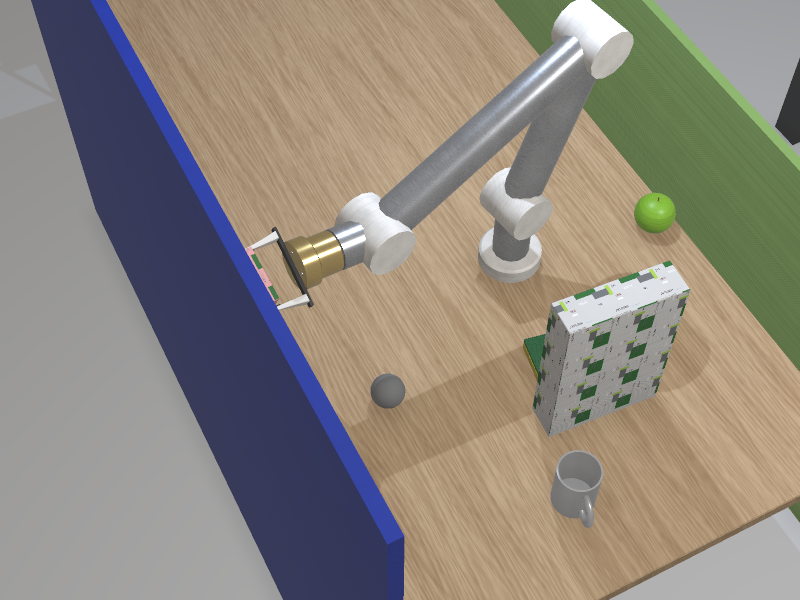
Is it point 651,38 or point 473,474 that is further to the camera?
point 651,38

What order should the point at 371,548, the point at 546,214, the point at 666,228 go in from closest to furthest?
the point at 371,548 < the point at 546,214 < the point at 666,228

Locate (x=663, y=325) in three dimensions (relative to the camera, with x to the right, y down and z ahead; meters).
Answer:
(0.393, 0.038, 1.856)

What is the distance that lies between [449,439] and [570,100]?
0.57 m

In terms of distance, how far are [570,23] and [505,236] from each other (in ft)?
1.33

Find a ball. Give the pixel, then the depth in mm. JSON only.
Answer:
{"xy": [387, 391], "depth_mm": 1988}

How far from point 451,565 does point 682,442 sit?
43.1 cm

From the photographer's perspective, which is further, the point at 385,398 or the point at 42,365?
the point at 42,365

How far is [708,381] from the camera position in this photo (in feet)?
6.77

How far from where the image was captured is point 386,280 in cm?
218.0

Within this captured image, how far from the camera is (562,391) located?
1.89m

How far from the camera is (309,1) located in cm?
259.7

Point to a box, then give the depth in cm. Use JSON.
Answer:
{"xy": [608, 347], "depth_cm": 183.8}

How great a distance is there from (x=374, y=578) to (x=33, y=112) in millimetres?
2254

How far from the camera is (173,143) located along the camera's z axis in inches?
62.83

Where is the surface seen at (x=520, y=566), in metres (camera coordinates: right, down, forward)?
(0.181, 0.401, 1.873)

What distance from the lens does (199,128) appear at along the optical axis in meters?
2.39

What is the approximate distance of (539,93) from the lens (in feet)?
6.02

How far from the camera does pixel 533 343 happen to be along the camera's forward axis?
6.807 ft
